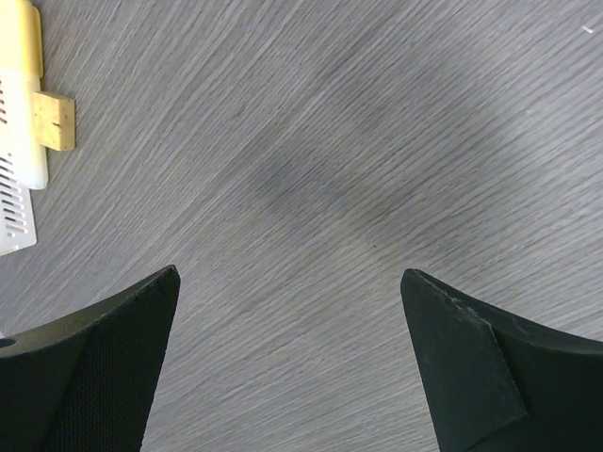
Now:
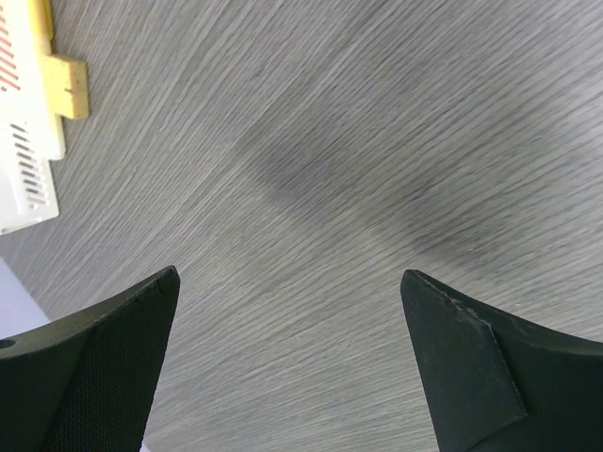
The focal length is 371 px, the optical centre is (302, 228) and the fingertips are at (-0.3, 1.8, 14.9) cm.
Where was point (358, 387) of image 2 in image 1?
[332, 400]
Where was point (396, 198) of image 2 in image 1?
[361, 222]
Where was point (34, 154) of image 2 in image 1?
[15, 184]
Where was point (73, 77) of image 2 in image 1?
[62, 113]
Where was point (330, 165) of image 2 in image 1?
[303, 193]
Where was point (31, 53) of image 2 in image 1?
[20, 89]
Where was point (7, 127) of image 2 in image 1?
out of view
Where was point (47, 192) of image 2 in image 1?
[26, 221]
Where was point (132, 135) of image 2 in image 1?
[117, 166]
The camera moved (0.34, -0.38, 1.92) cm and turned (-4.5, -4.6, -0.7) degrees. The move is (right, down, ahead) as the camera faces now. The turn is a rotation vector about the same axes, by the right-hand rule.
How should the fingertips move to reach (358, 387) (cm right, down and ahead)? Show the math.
Match in image 1: (332, 400)
Lens distortion: small
With the camera's turn undone = (332, 400) rotated by (4.5, 4.6, 0.7) degrees = (359, 368)
Shift in y = 368 − 387 = -19 px
Pixels from centre = 368 − 228 = 140 px
Depth = (focal length × move down − pixels from centre × move ahead) / shift = (371 × (-0.38) − 140 × 1.92) / (-19) = (-140.98 − 268.8) / (-19) = -409.78 / (-19) = 21.6 cm
Right of the camera = (x − centre x) × depth / focal length = (358 − 302) × 21.6 / 371 = 3.3 cm
Down from the camera = (y − centre y) × depth / focal length = (387 − 228) × 21.6 / 371 = 9.3 cm
Offset = (right, down, depth) − fingertips = (3.3, 9.3, 21.6) − (-0.3, 1.8, 14.9) = (3.6, 7.5, 6.7) cm
Between the fingers? no
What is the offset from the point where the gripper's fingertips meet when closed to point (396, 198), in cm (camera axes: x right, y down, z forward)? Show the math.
Match in image 1: (361, 222)
Lens distortion: small
With the camera's turn undone = (361, 222) rotated by (4.5, 4.6, 0.7) degrees = (393, 193)
Shift in y = 193 − 198 = -5 px, too small to triangulate
Depth by eye ≈ 16.0 cm
Right of the camera = (x − centre x) × depth / focal length = (396 − 302) × 16.0 / 371 = 4.1 cm
Down from the camera = (y − centre y) × depth / focal length = (198 − 228) × 16.0 / 371 = -1.3 cm
Offset = (right, down, depth) − fingertips = (4.1, -1.3, 16.0) − (-0.3, 1.8, 14.9) = (4.4, -3.1, 1.1) cm
Between the fingers? no
